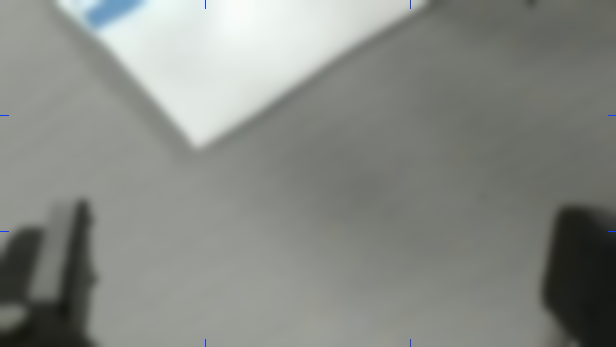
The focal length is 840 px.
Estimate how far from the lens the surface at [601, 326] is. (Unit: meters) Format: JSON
{"estimate_m": 0.156}
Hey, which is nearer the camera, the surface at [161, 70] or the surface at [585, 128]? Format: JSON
{"estimate": "surface at [161, 70]"}
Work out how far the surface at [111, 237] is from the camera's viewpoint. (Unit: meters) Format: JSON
{"estimate_m": 0.445}
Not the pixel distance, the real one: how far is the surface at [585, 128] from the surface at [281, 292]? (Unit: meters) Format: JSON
{"estimate_m": 0.177}
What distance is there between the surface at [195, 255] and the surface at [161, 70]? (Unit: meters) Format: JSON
{"estimate_m": 0.125}
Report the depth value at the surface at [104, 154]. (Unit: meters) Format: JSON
{"estimate_m": 0.413}
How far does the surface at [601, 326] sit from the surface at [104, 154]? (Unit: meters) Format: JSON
{"estimate_m": 0.300}
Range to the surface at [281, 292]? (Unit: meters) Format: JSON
{"estimate_m": 0.479}
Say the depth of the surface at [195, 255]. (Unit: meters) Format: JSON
{"estimate_m": 0.457}
